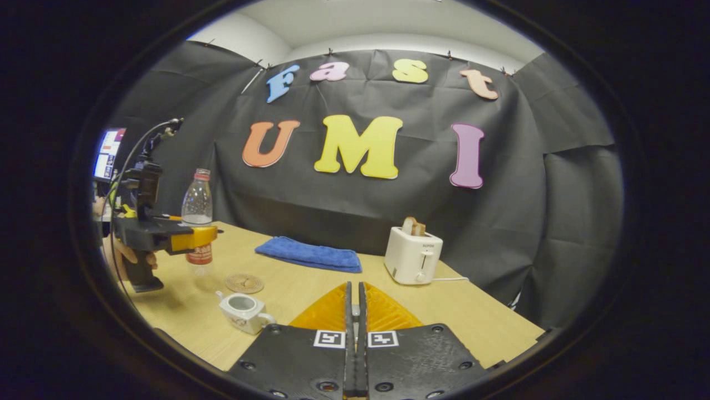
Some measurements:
Question: please estimate depth for the surface at (300, 184)
(Unit: mm)
Answer: 794 mm

Question: please estimate depth for the white toaster at (414, 255)
(Unit: mm)
Answer: 458 mm

Question: please estimate depth for the round wooden coaster at (244, 283)
(Unit: mm)
Answer: 337 mm

Question: please estimate depth for the folded blue towel at (308, 254)
(Unit: mm)
Answer: 606 mm

Question: please estimate depth for the surface at (338, 150)
(Unit: mm)
Answer: 780 mm

Question: please estimate depth for the surface at (416, 104)
(Unit: mm)
Answer: 702 mm

